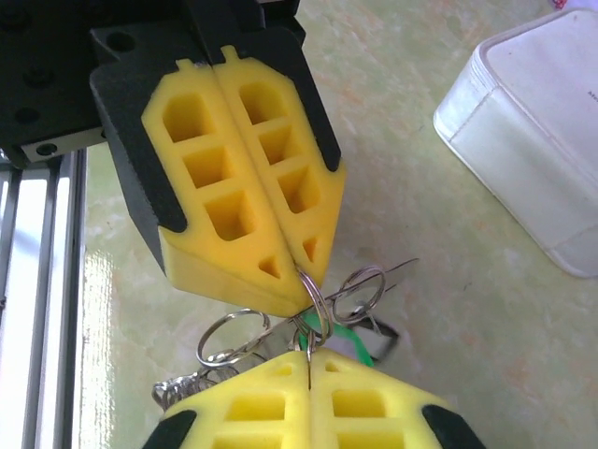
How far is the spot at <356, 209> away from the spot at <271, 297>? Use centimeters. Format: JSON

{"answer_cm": 28}

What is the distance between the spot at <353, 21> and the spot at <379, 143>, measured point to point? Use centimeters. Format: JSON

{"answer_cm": 21}

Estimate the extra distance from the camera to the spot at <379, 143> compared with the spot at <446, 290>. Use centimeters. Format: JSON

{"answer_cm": 7}

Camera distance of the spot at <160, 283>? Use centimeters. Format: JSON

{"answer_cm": 30}

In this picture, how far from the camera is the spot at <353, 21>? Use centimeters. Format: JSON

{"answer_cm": 50}

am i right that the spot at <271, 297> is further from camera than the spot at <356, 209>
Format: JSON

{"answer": false}

